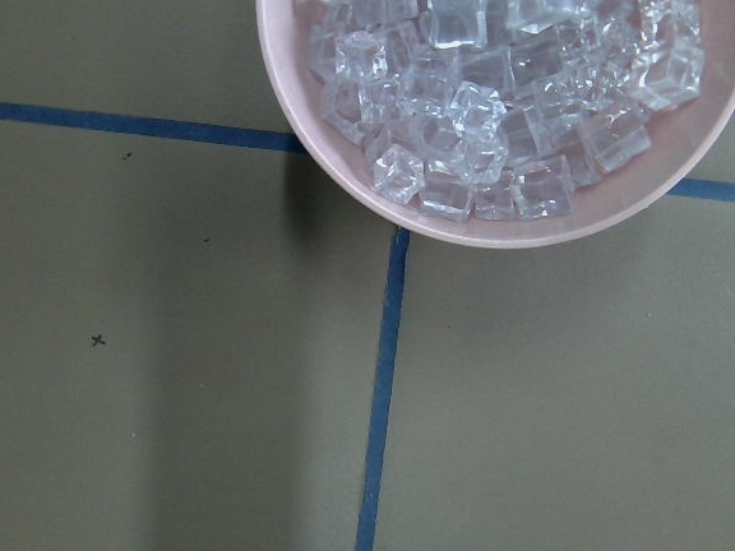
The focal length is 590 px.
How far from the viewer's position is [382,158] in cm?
27.5

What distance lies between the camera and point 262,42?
0.239 metres

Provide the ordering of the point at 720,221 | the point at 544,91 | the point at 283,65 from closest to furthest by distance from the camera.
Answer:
1. the point at 283,65
2. the point at 544,91
3. the point at 720,221

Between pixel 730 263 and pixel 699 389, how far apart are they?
7.4cm

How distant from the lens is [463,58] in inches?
10.58

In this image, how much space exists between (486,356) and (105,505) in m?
0.240

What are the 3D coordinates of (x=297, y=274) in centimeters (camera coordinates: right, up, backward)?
(-4.0, 0.0, -33.9)

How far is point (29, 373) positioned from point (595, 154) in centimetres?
33.2

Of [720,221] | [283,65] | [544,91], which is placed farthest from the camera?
[720,221]

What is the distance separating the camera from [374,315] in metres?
0.339

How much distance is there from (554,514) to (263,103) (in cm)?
29.0

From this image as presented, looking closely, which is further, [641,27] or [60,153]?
[60,153]

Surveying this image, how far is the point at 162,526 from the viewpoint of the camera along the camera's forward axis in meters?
0.348

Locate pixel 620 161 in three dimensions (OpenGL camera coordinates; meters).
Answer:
(0.117, 0.053, -0.272)

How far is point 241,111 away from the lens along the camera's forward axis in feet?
1.102

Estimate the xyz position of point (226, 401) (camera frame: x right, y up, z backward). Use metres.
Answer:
(-0.082, -0.073, -0.344)

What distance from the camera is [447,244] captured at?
0.335 meters

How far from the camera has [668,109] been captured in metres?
0.266

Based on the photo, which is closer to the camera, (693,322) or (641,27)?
(641,27)

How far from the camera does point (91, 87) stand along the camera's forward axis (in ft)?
1.110

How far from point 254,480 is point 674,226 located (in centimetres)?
28.2

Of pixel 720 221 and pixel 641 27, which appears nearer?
pixel 641 27

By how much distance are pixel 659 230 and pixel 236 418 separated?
265mm
